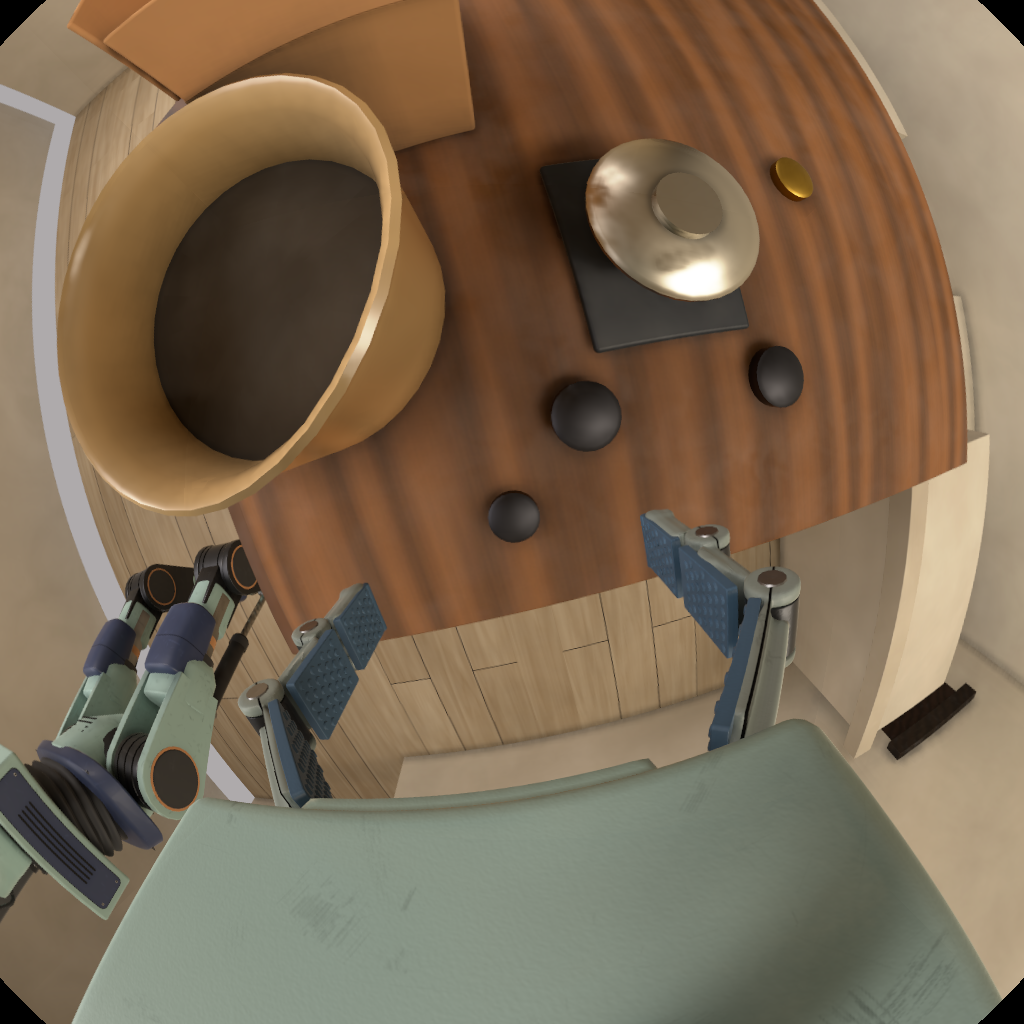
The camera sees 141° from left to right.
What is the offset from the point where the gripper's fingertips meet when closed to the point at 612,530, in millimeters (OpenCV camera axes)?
(68, -17, 99)

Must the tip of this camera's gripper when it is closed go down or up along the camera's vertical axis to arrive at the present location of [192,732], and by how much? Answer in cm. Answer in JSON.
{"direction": "down", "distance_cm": 27.1}

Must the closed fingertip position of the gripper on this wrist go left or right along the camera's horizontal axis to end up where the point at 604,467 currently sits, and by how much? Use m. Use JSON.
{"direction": "right", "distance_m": 0.060}

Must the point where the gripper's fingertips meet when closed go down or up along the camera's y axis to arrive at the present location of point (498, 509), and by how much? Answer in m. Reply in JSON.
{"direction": "up", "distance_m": 0.031}

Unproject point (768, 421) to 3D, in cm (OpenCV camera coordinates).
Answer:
(17.8, -6.3, 24.7)

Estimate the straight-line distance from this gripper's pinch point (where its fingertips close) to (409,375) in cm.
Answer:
11.4

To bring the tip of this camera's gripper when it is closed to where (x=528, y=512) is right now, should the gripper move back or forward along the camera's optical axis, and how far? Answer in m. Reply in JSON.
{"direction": "forward", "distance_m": 0.086}

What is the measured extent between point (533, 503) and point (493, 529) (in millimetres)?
29

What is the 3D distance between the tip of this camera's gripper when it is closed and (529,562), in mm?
106

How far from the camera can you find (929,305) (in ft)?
0.70

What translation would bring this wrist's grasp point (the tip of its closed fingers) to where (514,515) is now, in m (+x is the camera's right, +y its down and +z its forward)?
(0.004, -0.027, 0.087)

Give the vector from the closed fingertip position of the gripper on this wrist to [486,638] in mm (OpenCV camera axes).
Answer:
(-72, 339, 1009)

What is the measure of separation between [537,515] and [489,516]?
0.03 metres

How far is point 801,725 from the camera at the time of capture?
0.118 ft

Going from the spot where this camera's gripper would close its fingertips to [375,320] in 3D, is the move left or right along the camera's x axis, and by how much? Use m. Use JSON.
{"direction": "left", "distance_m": 0.039}

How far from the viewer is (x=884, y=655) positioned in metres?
0.60

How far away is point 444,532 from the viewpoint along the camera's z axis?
0.27m

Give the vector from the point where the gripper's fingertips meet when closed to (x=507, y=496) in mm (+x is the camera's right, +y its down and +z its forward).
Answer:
(-1, -39, 84)

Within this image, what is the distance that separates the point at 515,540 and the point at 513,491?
1.20 inches

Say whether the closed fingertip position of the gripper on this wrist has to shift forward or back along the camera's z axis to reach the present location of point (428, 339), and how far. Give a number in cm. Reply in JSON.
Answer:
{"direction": "forward", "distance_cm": 3.2}
